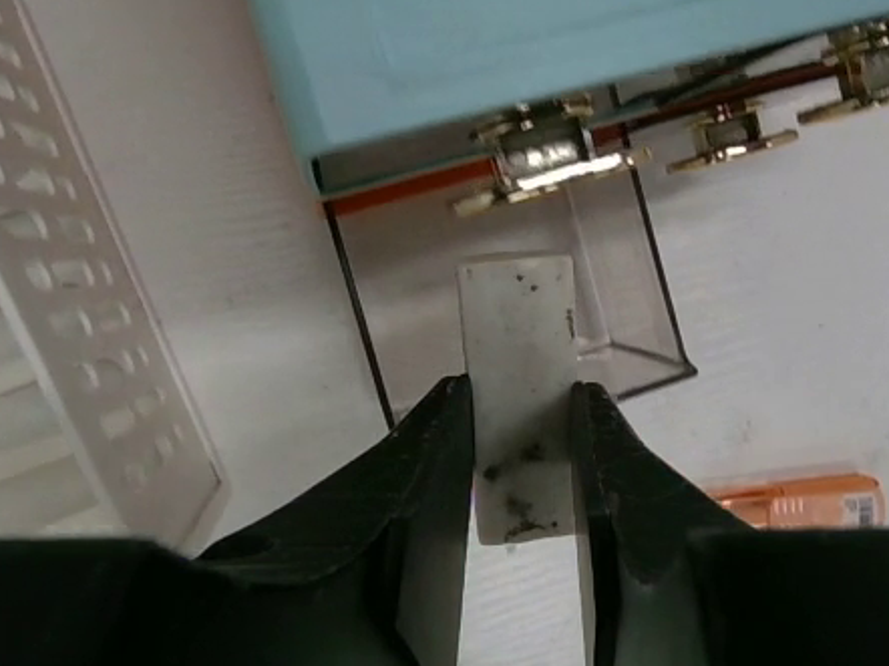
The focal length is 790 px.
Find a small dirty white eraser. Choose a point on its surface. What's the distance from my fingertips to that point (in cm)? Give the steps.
Where the fingertips would meet: at (519, 397), depth ≈ 14.9 cm
Small dirty white eraser: at (515, 294), depth ≈ 14.3 cm
Forward = object depth − fingertip depth = 14.3 − 14.9 = -0.6 cm
Right of the fingertips ≈ 0.0 cm
Down from the fingertips ≈ -1.9 cm
Total distance = √(forward² + right² + down²) = √((-0.6)² + 0.0² + (-1.9)²) = 2.0 cm
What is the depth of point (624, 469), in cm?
9.7
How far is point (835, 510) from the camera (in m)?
0.284
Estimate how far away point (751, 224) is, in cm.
28.4
